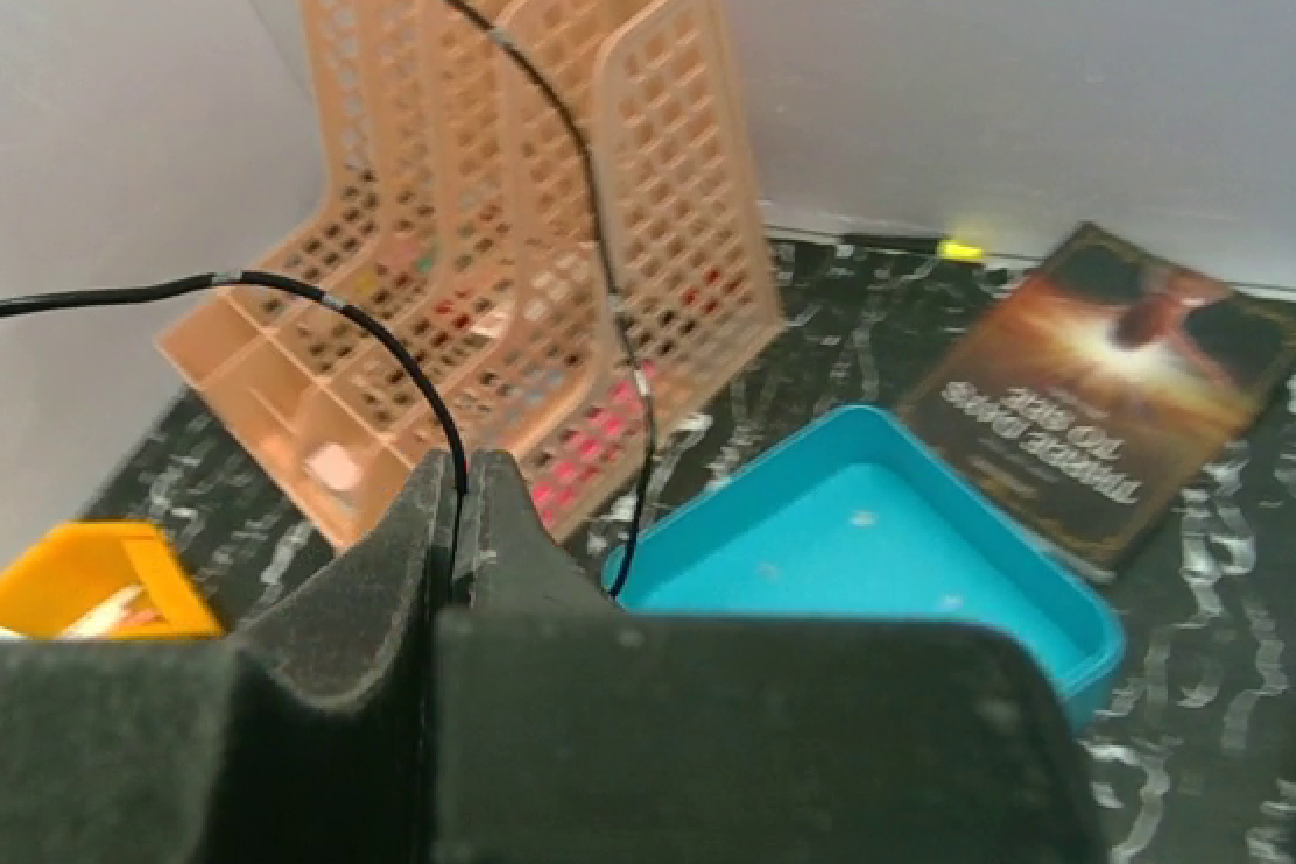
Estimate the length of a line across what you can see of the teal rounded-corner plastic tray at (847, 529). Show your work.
Real size ≈ 19.7 cm
Opposite edges: (703, 495), (1102, 599)
Size in the image = √((1102 − 703)² + (599 − 495)²) = 412 px
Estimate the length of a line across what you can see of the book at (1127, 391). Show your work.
Real size ≈ 14.3 cm
Opposite edges: (1014, 291), (1206, 461)
Size in the image = √((1206 − 1014)² + (461 − 291)²) = 256 px
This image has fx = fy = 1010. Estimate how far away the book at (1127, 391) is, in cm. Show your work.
Distance from the camera = focal length × real size / size in the image = 1010 × 14.3 / 256 = 56.4 cm
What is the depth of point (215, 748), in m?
0.035
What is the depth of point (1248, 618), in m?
0.481
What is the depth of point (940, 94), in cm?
63.6
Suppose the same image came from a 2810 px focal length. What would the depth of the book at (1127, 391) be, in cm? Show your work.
Distance from the camera = focal length × real size / size in the image = 2810 × 14.3 / 256 = 157.0 cm
